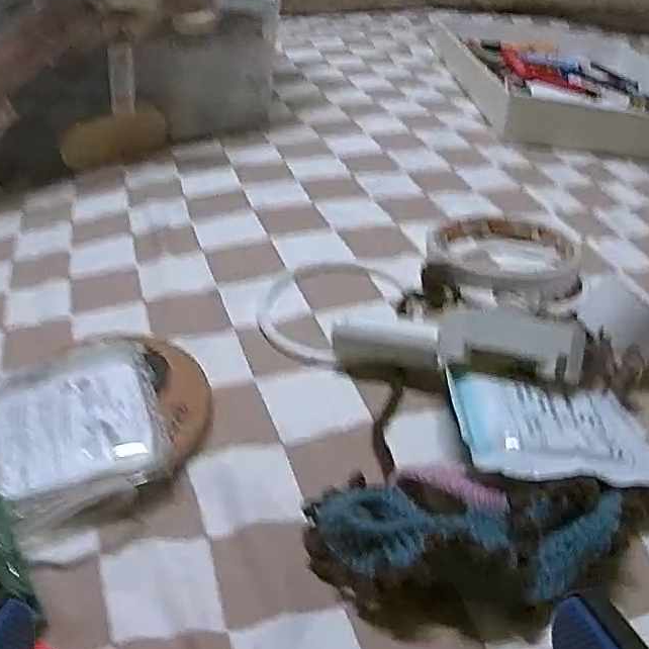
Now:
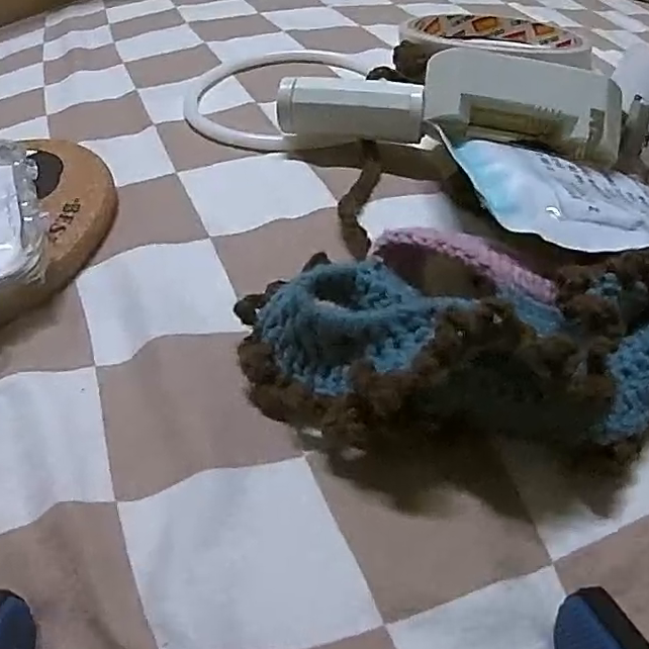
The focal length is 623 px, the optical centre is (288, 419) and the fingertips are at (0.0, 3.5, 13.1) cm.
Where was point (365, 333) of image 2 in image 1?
[384, 537]
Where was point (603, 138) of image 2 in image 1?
[566, 374]
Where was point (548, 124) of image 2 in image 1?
[528, 362]
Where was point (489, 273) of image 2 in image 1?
[463, 497]
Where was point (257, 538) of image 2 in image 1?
out of view
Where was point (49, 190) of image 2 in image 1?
[162, 391]
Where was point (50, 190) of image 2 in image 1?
[163, 391]
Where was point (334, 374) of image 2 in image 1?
[364, 559]
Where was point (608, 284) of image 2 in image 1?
[539, 506]
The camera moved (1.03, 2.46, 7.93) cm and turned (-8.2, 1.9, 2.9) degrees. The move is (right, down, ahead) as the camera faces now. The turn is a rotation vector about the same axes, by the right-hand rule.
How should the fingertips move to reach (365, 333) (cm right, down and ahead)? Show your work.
Match in image 1: (384, 537)
Lens distortion: small
Corrected for the turn = (384, 537) rotated by (8.2, -1.9, -2.9) degrees = (365, 442)
Disparity in y = 442 - 333 = 109 px
Pixels from centre = 442 - 419 = 23 px
Depth = (focal length · move down - pixels from centre · move ahead) / disparity = (623 · 2.46 - 23 · 7.93) / 109 = (1532.58 - 182.39) / 109 = 1350.19 / 109 = 12.4 cm
Right of the camera = (x - centre x) · depth / focal length = (365 - 288) · 12.4 / 623 = 1.5 cm
Down from the camera = (y - centre y) · depth / focal length = (333 - 419) · 12.4 / 623 = -1.7 cm
Offset = (right, down, depth) - fingertips = (1.5, -1.7, 12.4) - (0.0, 3.5, 13.1) = (1.5, -5.2, -0.7) cm
Between the fingers? no
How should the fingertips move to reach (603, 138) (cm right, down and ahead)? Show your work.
Match in image 1: (566, 374)
Lens distortion: too large to triangulate
Depth by eye ≈ 14.9 cm
Right of the camera ≈ 9.0 cm
Down from the camera ≈ -8.1 cm
Offset = (right, down, depth) - fingertips = (9.0, -8.1, 14.9) - (0.0, 3.5, 13.1) = (9.0, -11.6, 1.8) cm
Between the fingers? no
